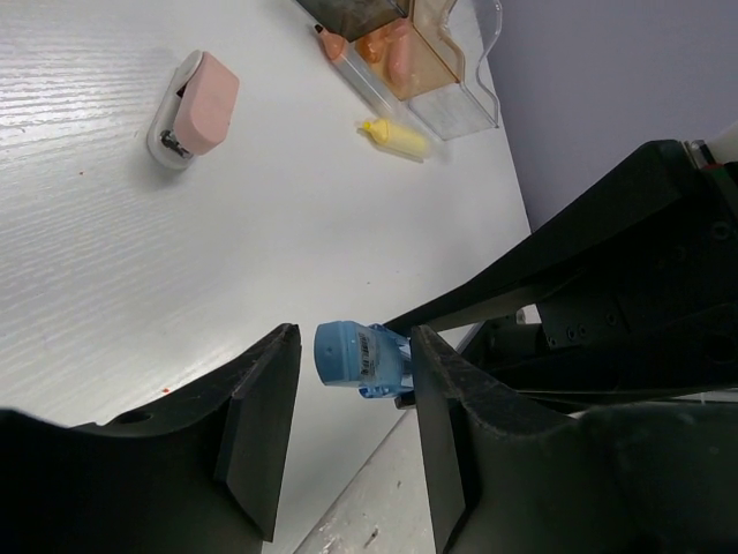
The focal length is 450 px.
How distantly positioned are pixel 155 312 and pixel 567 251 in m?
0.200

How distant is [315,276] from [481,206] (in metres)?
0.307

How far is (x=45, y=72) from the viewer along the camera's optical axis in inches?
8.08

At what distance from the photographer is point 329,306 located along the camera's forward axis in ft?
1.101

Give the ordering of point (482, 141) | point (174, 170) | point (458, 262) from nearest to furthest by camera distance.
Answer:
point (174, 170)
point (458, 262)
point (482, 141)

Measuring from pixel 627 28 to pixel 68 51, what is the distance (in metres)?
0.636

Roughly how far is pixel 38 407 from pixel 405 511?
0.965ft

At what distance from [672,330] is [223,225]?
9.14 inches

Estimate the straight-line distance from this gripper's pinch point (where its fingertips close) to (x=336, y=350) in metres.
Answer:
0.016

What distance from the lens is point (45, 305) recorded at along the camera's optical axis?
0.197 metres

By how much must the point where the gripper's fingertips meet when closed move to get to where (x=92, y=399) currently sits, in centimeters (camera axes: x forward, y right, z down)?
(5.9, -12.4, 3.8)

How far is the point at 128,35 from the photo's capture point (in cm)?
23.6

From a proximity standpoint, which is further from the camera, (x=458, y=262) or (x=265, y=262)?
(x=458, y=262)

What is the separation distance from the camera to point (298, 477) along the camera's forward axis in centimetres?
29.9

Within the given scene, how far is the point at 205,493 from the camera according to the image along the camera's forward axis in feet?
0.222

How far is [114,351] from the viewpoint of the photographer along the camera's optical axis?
8.57 inches

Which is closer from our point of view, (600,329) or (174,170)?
(600,329)

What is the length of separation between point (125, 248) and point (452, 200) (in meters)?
0.358

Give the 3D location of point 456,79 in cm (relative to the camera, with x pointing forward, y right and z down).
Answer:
(39.6, 7.4, -18.0)

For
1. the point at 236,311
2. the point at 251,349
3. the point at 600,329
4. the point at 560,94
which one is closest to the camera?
the point at 251,349

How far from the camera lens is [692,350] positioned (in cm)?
12.3

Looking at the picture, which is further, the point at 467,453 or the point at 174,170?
the point at 174,170

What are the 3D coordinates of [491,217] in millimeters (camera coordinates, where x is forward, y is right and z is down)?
(584, 155, -86)

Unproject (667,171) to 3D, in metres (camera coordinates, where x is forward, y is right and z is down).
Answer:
(0.125, 0.083, -0.031)

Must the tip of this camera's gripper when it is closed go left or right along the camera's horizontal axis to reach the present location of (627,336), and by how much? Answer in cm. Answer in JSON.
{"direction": "right", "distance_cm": 8.4}

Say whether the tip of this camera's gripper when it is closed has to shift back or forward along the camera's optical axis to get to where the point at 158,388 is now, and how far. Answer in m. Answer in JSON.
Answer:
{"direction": "forward", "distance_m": 0.083}

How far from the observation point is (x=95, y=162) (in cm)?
21.8
